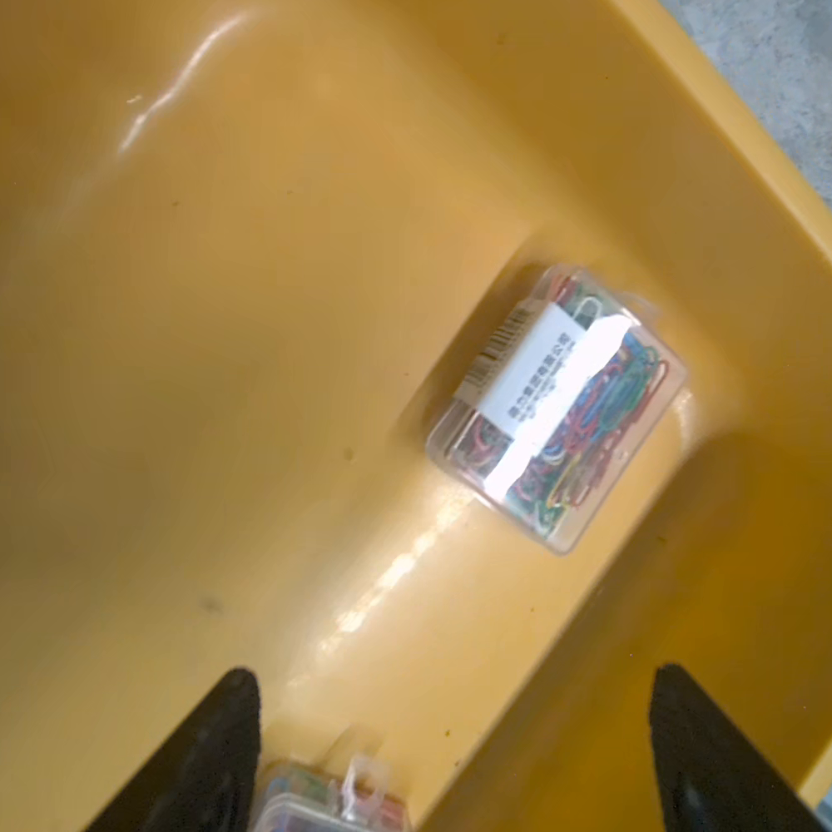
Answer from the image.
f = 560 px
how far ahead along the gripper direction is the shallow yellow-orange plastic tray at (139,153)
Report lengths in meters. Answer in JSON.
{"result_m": 0.098}
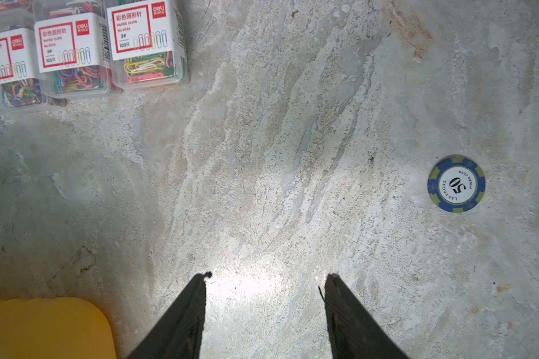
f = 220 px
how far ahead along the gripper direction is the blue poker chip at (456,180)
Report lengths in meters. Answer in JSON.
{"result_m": 0.083}
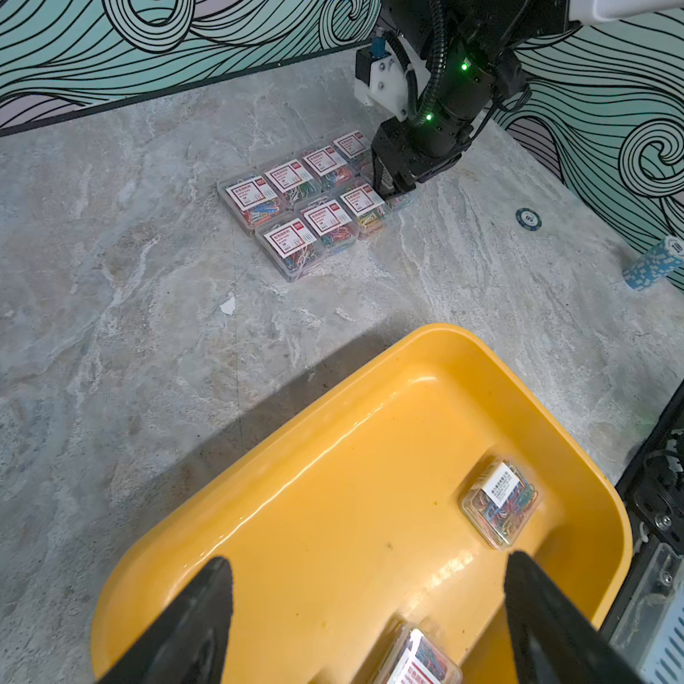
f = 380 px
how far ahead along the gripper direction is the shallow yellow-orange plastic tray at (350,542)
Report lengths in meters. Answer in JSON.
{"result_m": 0.155}
